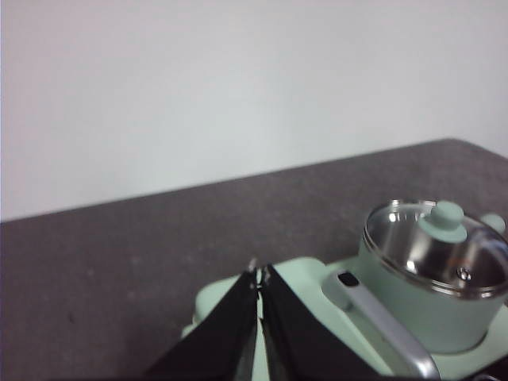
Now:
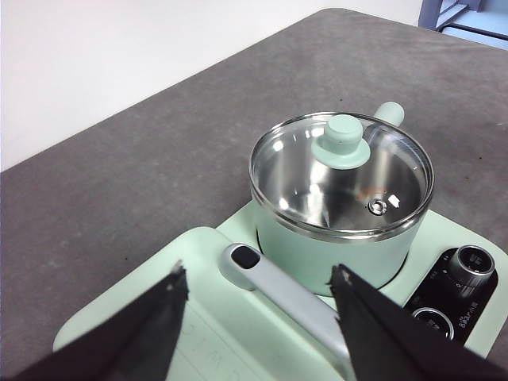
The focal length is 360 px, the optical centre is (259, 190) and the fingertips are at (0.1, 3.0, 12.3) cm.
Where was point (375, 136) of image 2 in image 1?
[474, 229]
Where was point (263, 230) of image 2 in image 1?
[363, 275]
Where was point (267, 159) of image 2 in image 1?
[381, 222]
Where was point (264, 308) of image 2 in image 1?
[354, 328]
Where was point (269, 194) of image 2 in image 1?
[378, 244]
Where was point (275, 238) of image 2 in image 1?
[373, 281]
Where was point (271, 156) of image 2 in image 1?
[384, 221]
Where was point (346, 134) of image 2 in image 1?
[450, 215]
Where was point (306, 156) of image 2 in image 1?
[412, 230]
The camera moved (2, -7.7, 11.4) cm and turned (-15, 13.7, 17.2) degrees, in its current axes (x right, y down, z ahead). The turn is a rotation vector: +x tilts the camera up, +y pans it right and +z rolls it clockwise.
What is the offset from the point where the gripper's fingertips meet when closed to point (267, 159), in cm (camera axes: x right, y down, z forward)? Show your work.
Match in image 1: (381, 222)
Lens distortion: small
With the camera's turn undone = (381, 222) rotated by (15, -13.7, -17.2) degrees = (283, 105)
Parallax in y = 105 − 159 = -54 px
Pixels from centre = 105 − 190 = -85 px
Depth = (focal length × move down − pixels from centre × move ahead) / parallax = (360 × (-7.7) − (-85) × 11.4) / (-54) = (-2772 − (-969)) / (-54) = -1803 / (-54) = 33.4 cm
Right of the camera = (x − centre x) × depth / focal length = (267 − 259) × 33.4 / 360 = 0.7 cm
Down from the camera = (y − centre y) × depth / focal length = (159 − 190) × 33.4 / 360 = -2.9 cm
From the fingertips = (right, down, depth) − fingertips = (0.7, -2.9, 33.4) − (0.1, 3.0, 12.3) = (0.6, -5.9, 21.1) cm
If I closed now, would that point be between the fingertips? no
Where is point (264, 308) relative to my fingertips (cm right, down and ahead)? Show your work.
Match in image 1: (354, 328)
Lens distortion: small
With the camera's turn undone = (354, 328) rotated by (15, -13.7, -17.2) degrees = (283, 207)
Parallax in y = 207 − 308 = -101 px
Pixels from centre = 207 − 190 = 17 px
Depth = (focal length × move down − pixels from centre × move ahead) / parallax = (360 × (-7.7) − 17 × 11.4) / (-101) = (-2772 − 193.8) / (-101) = -2965.8 / (-101) = 29.4 cm
Right of the camera = (x − centre x) × depth / focal length = (264 − 259) × 29.4 / 360 = 0.4 cm
Down from the camera = (y − centre y) × depth / focal length = (308 − 190) × 29.4 / 360 = 9.6 cm
From the fingertips = (right, down, depth) − fingertips = (0.4, 9.6, 29.4) − (0.1, 3.0, 12.3) = (0.3, 6.6, 17.1) cm
If I closed now, would that point be between the fingertips? no
